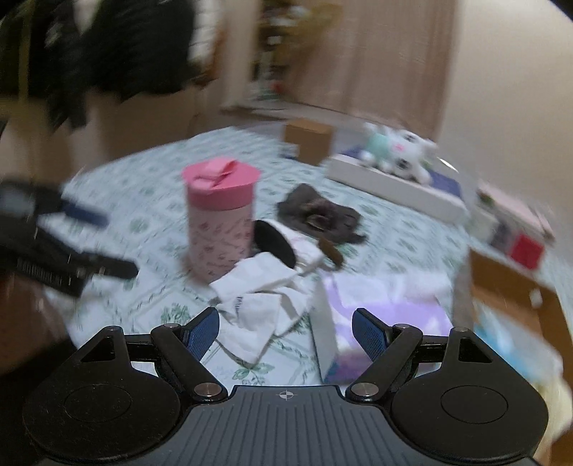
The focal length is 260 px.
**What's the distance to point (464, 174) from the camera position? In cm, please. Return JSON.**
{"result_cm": 104.9}

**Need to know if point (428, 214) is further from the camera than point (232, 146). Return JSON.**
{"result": false}

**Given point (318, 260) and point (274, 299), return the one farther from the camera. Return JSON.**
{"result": "point (318, 260)"}

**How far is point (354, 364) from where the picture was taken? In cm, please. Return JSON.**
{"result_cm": 20.7}

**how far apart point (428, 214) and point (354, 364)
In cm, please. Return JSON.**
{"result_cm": 48.0}

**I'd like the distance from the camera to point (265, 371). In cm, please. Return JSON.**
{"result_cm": 23.7}

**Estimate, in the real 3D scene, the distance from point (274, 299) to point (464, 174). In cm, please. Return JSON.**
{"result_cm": 123.8}

